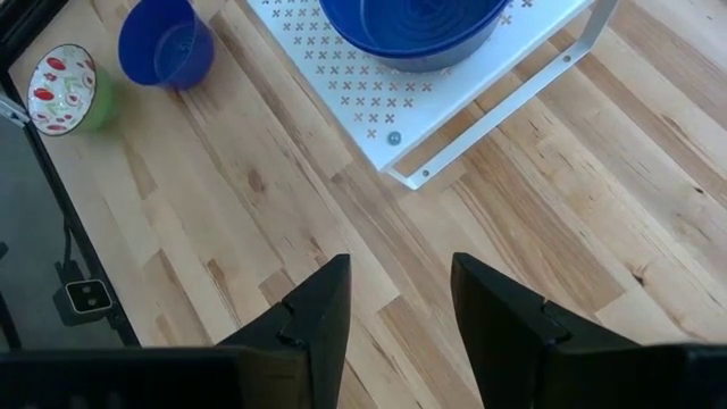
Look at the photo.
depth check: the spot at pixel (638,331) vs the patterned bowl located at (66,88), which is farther The patterned bowl located at (66,88) is further.
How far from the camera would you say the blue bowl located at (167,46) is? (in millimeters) I'd estimate 491 millimeters.
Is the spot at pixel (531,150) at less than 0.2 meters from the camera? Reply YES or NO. NO.
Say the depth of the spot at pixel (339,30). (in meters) Roughly 0.210 meters from the viewpoint.
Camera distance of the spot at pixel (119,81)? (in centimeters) It's roughly 51.8 centimeters from the lens.
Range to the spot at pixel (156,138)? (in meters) Estimated at 0.488 meters.
